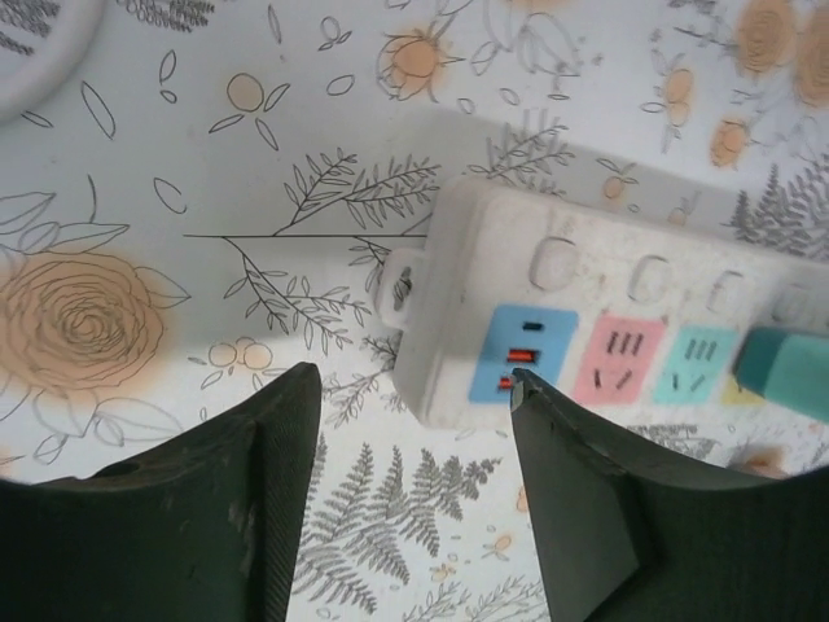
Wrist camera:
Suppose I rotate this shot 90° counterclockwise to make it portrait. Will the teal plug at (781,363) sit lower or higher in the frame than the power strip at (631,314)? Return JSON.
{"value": "higher"}
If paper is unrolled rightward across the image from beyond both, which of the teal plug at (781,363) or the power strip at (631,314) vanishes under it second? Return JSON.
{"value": "the teal plug"}
